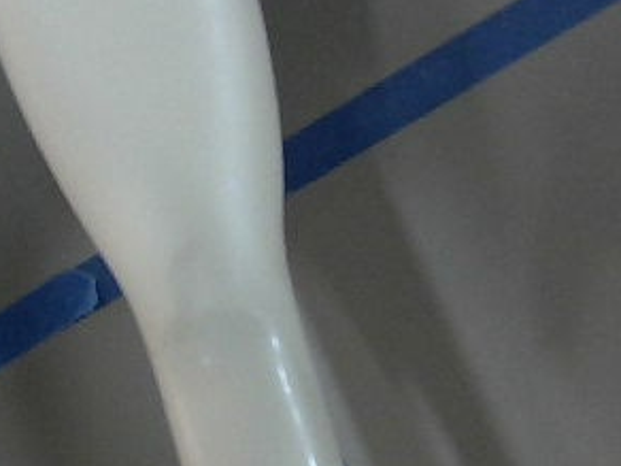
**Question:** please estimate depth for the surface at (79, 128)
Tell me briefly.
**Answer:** The surface at (79, 128) is at a depth of 5.4 in.

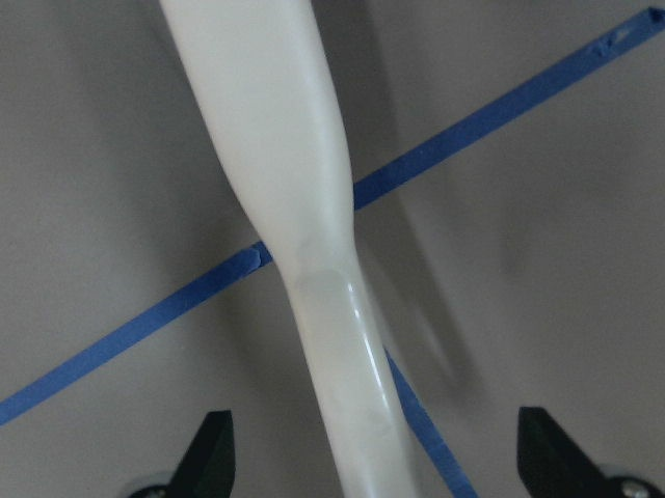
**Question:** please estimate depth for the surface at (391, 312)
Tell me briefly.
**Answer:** The surface at (391, 312) is at a depth of 8.1 in.

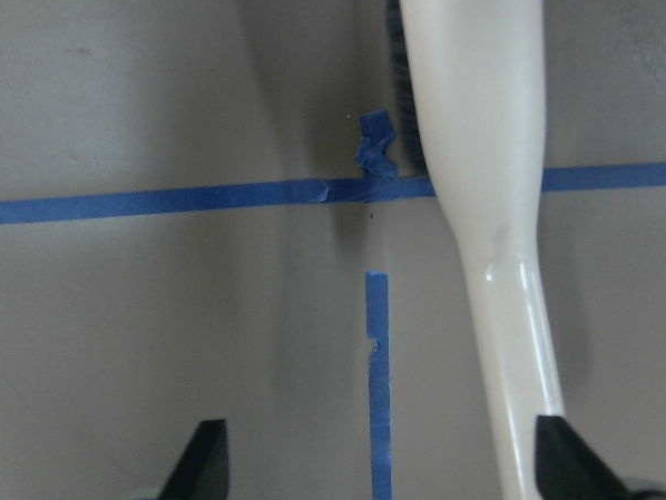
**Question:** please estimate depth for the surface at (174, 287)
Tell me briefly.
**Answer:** The surface at (174, 287) is at a depth of 9.0 in.

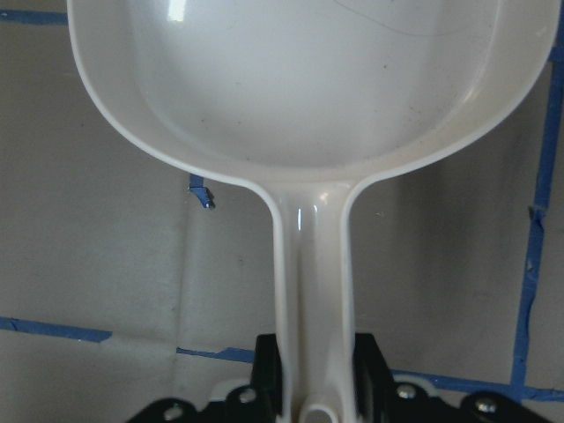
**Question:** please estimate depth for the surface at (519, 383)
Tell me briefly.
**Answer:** The surface at (519, 383) is at a depth of 11.3 in.

